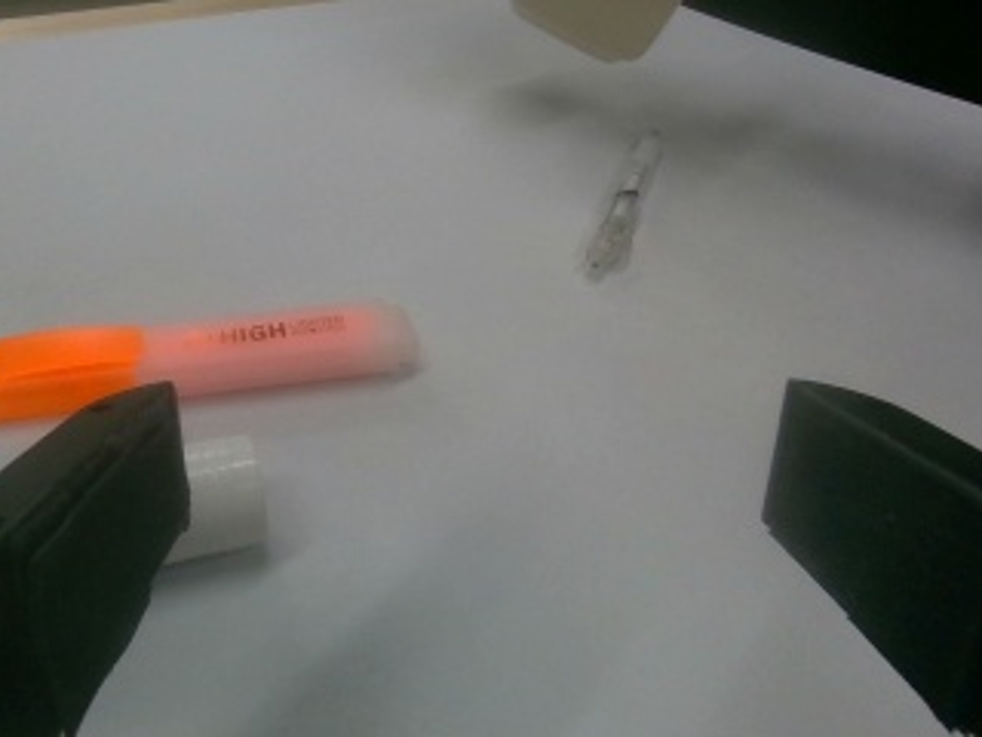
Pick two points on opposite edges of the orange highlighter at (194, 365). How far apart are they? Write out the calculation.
Real span ≈ 2.0 cm
Opposite edges: (190, 327), (198, 394)
Span in the image = √((198 − 190)² + (394 − 327)²) = 67 px
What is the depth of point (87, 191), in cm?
26.3
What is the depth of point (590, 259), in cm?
27.1
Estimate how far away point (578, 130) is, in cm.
36.1
